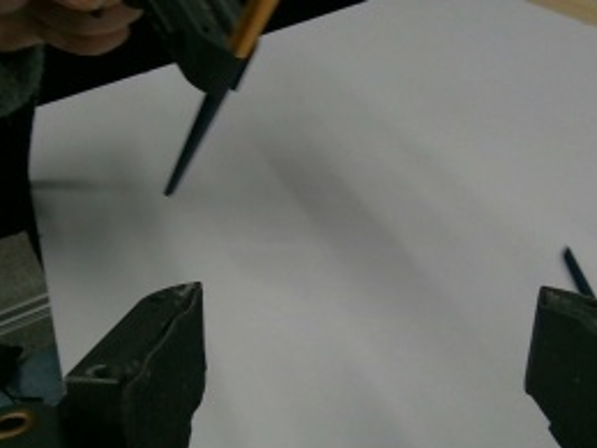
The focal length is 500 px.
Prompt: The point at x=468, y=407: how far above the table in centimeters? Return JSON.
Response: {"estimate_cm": 0.0}

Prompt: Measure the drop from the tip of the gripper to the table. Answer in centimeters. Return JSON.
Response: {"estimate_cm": 12.3}

